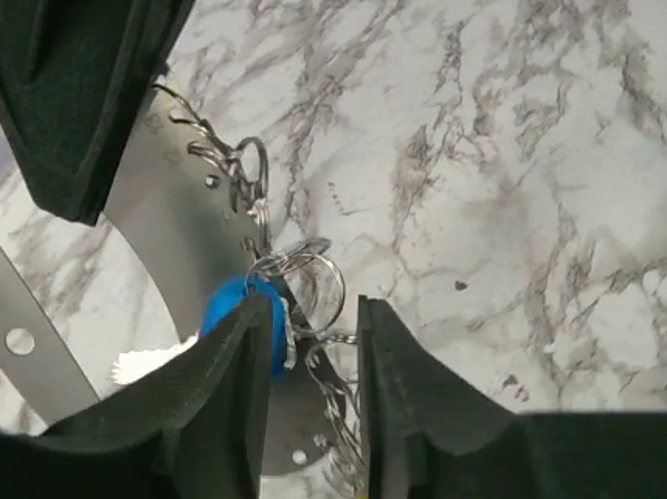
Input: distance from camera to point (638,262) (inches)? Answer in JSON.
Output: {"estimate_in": 15.8}
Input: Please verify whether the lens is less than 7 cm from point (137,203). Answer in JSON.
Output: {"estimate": false}
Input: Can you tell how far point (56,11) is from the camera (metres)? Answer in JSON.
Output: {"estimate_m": 0.145}
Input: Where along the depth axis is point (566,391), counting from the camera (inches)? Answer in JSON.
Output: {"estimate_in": 14.6}
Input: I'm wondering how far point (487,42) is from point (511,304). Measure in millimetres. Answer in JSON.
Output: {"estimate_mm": 284}
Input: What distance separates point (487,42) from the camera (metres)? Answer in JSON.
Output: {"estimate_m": 0.573}
